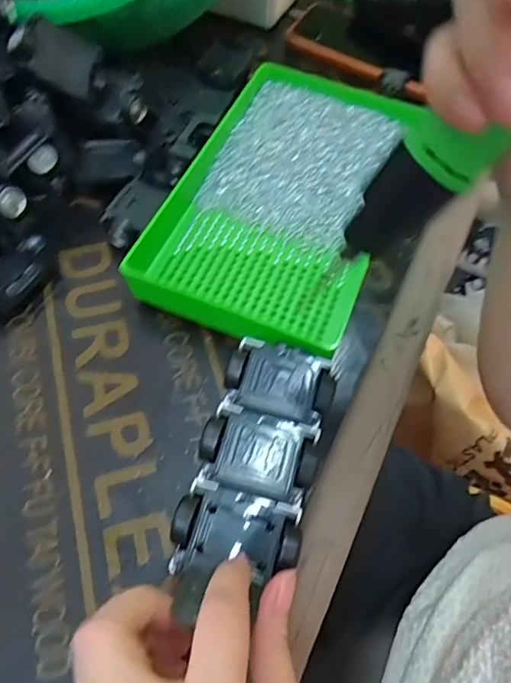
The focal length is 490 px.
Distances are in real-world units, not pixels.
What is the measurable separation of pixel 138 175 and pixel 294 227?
126mm

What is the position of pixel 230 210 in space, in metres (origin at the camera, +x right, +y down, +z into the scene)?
(-0.019, -0.100, 0.375)

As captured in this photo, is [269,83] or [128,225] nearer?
[128,225]

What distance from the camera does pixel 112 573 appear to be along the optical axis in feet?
0.876

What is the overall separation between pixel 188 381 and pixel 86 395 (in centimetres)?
6.5

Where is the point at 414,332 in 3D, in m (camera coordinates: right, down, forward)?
(0.110, -0.006, 0.340)

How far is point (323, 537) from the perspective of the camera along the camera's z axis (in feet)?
0.898

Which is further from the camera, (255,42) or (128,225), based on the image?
(255,42)

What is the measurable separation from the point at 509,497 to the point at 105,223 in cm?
57.1

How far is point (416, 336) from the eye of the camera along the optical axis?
1.114ft

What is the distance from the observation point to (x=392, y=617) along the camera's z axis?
380mm

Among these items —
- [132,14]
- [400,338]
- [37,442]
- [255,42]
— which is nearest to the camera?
[37,442]

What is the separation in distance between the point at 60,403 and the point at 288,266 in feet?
0.587

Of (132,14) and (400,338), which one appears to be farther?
(132,14)

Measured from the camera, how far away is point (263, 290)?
0.346 m

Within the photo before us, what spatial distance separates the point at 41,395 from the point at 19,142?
173mm

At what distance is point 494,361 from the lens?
316 millimetres

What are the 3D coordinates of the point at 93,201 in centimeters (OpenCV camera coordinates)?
(-12.5, -10.8, 38.2)

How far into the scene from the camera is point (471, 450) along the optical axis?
61.4cm

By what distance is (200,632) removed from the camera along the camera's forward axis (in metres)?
0.186

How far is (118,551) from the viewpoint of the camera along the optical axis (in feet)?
0.896

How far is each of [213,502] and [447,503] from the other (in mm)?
264

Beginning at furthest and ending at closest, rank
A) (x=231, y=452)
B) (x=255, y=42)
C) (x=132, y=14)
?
1. (x=255, y=42)
2. (x=132, y=14)
3. (x=231, y=452)
